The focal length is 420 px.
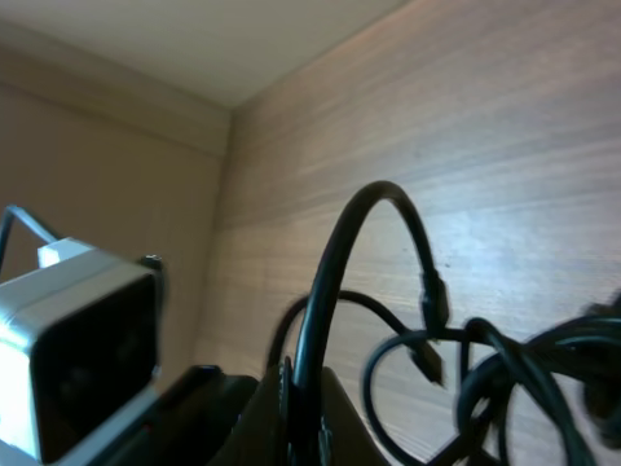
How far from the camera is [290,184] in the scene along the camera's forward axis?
26.71 inches

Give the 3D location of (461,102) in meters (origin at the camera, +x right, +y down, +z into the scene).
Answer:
(0.156, -0.135, 0.436)

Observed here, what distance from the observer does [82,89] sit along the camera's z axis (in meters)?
0.769

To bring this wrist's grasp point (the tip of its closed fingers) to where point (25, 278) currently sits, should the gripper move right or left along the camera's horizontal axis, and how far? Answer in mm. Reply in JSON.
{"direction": "left", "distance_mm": 71}

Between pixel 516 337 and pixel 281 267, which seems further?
pixel 281 267

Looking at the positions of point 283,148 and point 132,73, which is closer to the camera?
point 283,148

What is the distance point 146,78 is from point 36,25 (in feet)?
0.644

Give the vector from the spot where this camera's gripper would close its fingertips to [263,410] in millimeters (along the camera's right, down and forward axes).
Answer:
(-6, -5, -25)

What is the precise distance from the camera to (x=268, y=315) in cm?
66.0

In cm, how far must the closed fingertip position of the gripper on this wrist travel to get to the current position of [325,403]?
2.3

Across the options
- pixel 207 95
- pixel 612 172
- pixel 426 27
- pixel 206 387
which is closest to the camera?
pixel 206 387

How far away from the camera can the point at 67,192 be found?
75.2 cm

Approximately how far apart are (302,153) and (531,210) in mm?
388

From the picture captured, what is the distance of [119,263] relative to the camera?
0.122m

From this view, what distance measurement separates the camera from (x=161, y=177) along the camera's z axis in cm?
84.6

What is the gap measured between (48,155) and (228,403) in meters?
0.762

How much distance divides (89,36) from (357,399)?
730mm

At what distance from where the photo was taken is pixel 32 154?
0.724 m

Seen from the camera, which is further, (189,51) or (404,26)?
(189,51)

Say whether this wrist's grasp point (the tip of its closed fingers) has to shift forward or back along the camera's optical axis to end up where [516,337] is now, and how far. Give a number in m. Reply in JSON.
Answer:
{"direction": "forward", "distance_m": 0.252}

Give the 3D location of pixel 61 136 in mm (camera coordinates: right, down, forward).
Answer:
(-453, -175, 749)

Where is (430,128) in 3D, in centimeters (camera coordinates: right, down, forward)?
(13.1, -11.4, 46.3)

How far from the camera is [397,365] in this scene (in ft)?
1.441

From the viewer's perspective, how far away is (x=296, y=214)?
0.648 meters

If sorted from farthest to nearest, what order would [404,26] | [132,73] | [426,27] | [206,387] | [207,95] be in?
1. [207,95]
2. [132,73]
3. [404,26]
4. [426,27]
5. [206,387]

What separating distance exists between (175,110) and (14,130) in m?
0.288

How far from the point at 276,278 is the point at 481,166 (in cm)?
36.5
